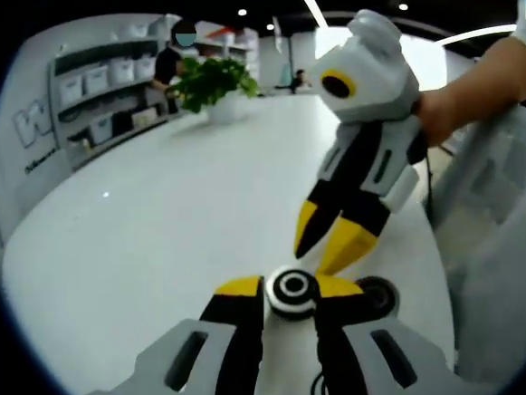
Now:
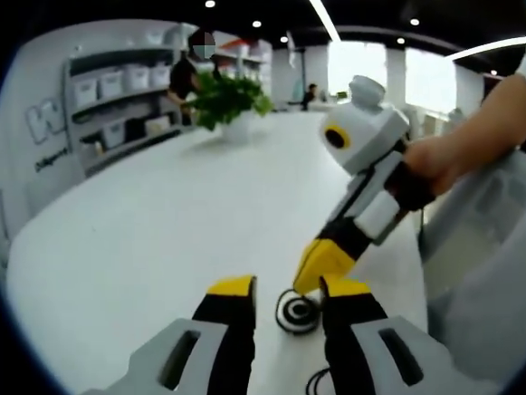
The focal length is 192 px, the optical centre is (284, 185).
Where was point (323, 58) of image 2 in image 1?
[310, 44]
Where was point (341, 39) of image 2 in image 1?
[328, 25]
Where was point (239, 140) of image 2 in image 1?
[226, 122]
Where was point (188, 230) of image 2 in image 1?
[170, 211]
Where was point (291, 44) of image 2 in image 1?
[278, 30]
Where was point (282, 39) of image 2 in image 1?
[268, 26]
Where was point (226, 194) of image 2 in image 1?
[212, 172]
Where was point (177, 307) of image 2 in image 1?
[156, 299]
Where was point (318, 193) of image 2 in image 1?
[311, 165]
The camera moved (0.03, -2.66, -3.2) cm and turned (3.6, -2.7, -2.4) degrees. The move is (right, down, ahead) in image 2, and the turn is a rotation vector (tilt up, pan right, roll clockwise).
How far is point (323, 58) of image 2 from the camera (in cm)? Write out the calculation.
Match in image 1: (310, 44)
Lens distortion: too large to triangulate
Depth ≈ 394.8 cm
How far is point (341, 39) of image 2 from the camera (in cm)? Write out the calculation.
Match in image 1: (328, 25)
Lens distortion: too large to triangulate
Depth ≈ 359.0 cm
